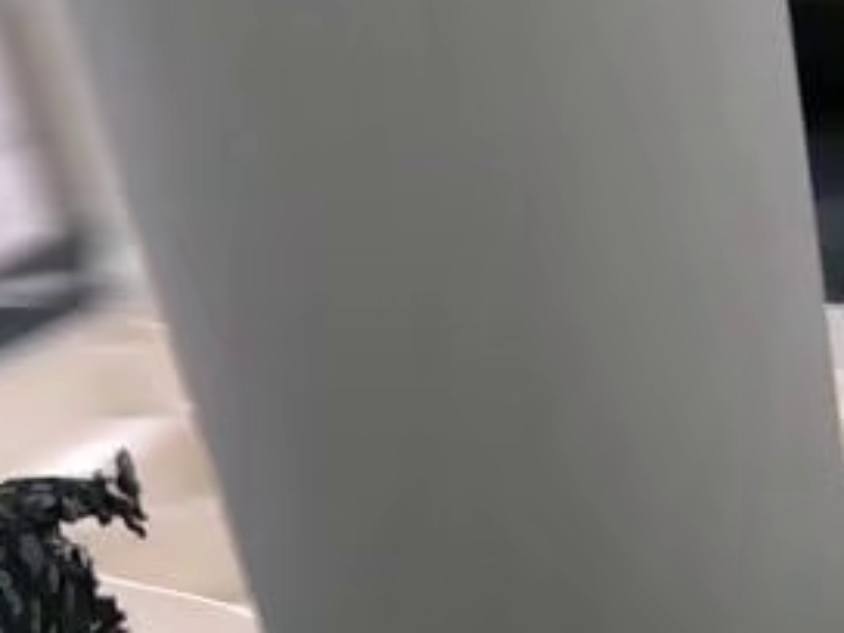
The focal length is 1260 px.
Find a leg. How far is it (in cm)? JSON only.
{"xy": [479, 318], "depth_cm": 5.7}
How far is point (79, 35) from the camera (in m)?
0.062
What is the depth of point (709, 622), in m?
0.062
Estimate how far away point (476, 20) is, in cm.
5.4
